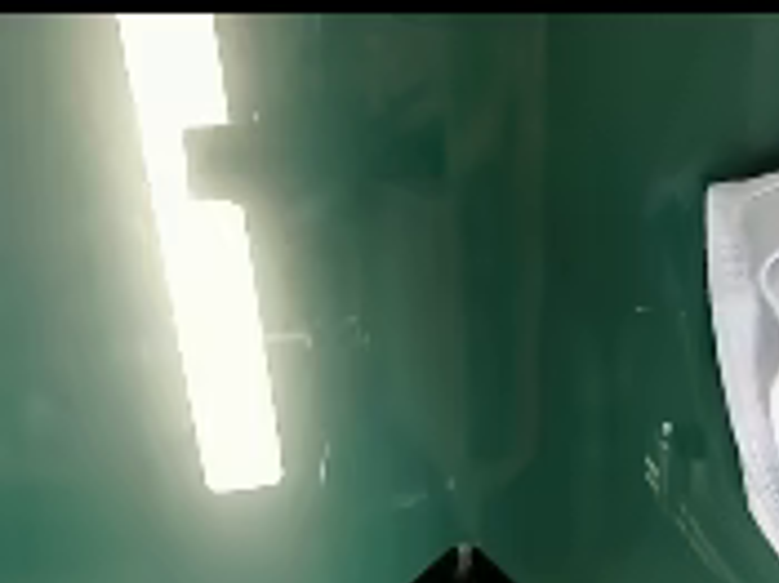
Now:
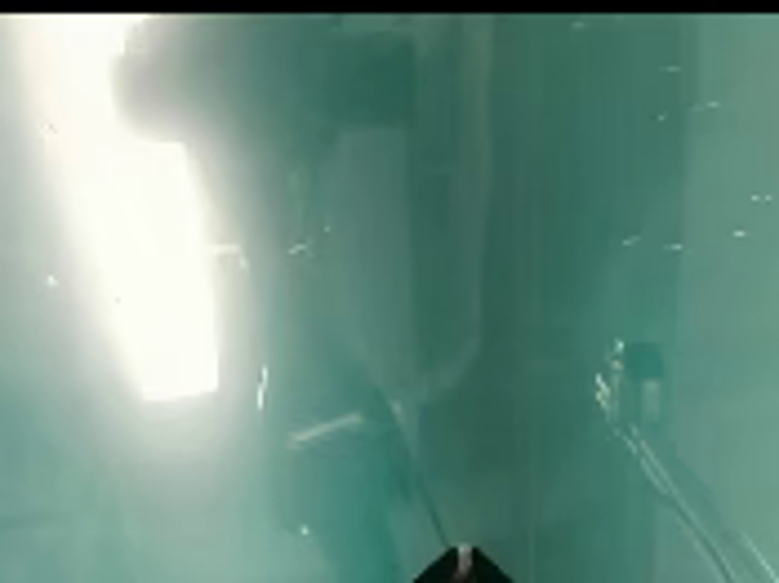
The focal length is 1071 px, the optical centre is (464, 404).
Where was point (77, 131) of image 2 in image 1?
[169, 218]
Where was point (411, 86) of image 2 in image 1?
[451, 174]
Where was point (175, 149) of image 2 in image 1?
[251, 231]
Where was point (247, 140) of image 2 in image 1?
[311, 222]
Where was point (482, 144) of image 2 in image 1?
[514, 222]
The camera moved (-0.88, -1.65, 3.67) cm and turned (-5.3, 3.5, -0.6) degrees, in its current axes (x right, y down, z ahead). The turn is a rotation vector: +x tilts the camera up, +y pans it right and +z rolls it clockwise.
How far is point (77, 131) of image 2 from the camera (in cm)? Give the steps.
Match in image 1: (169, 218)
Lens distortion: small
With the camera's turn undone = (169, 218) rotated by (5.3, -3.5, 0.6) degrees = (93, 106)
Parallax in y = 106 - 131 = -25 px
Pixels from centre = 106 - 404 = -298 px
Depth = (focal length * move down - pixels from centre * move ahead) / parallax = (1071 * (-1.65) - (-298) * 3.67) / (-25) = (-1767.15 - (-1093.66)) / (-25) = -673.49 / (-25) = 26.9 cm
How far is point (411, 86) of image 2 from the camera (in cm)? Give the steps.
Match in image 1: (451, 174)
Lens distortion: small
With the camera's turn undone = (451, 174) rotated by (5.3, -3.5, 0.6) degrees = (387, 67)
Parallax in x = 387 - 411 = -24 px
Pixels from centre = 387 - 464 = -77 px
Depth = (focal length * move right - pixels from centre * move ahead) / parallax = (1071 * (-0.88) - (-77) * 3.67) / (-24) = (-942.48 - (-282.59)) / (-24) = -659.89 / (-24) = 27.5 cm
